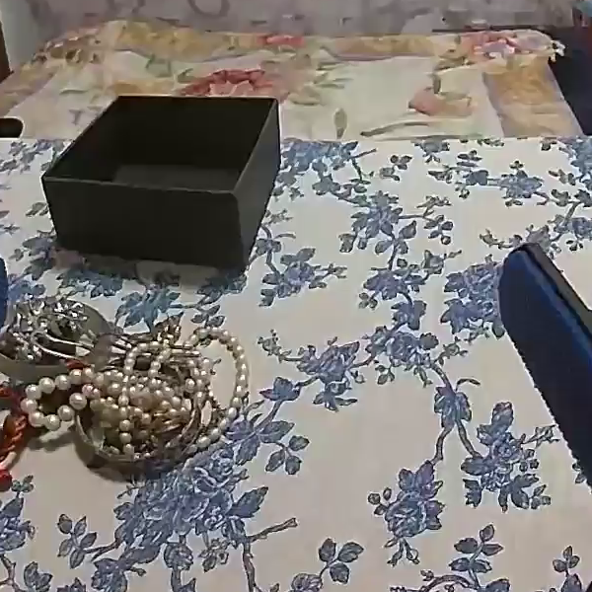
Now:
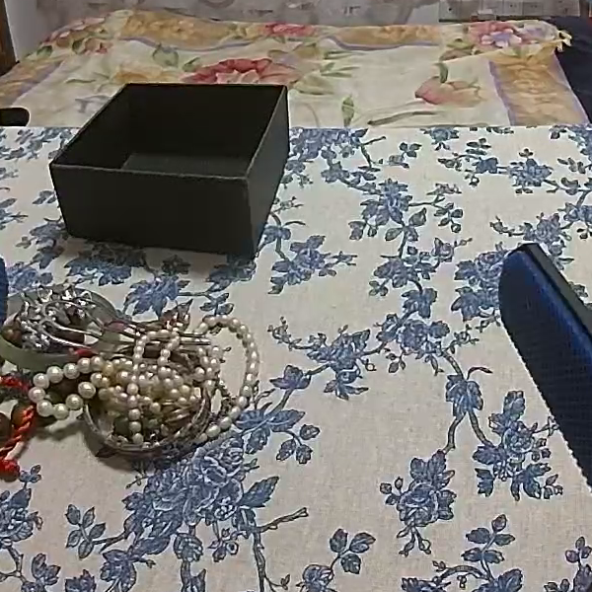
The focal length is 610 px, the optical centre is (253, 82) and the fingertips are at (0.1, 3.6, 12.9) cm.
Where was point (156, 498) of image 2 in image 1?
[146, 508]
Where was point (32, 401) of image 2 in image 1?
[24, 411]
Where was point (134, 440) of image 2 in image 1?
[125, 451]
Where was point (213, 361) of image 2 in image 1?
[203, 373]
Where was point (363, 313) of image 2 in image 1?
[353, 325]
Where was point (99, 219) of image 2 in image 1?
[90, 232]
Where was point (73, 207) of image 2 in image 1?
[65, 220]
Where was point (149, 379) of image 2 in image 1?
[139, 390]
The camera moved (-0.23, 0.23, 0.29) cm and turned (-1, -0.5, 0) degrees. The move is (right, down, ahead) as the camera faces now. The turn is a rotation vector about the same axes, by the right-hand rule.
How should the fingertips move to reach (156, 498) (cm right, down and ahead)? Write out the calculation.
In image 1: (146, 508)
Lens distortion: too large to triangulate
Depth by eye ≈ 20.7 cm
Right of the camera ≈ -4.0 cm
Down from the camera ≈ 17.2 cm
From the fingertips = (right, down, depth) - fingertips = (-4.0, 17.2, 20.7) - (0.1, 3.6, 12.9) = (-4.1, 13.6, 7.8) cm
Between the fingers? no
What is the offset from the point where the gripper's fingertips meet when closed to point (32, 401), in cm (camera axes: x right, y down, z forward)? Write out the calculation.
In image 1: (24, 411)
Lens distortion: too large to triangulate
Depth by eye ≈ 24.1 cm
Right of the camera ≈ -10.3 cm
Down from the camera ≈ 14.8 cm
From the fingertips = (right, down, depth) - fingertips = (-10.3, 14.8, 24.1) - (0.1, 3.6, 12.9) = (-10.4, 11.2, 11.2) cm
Between the fingers? no
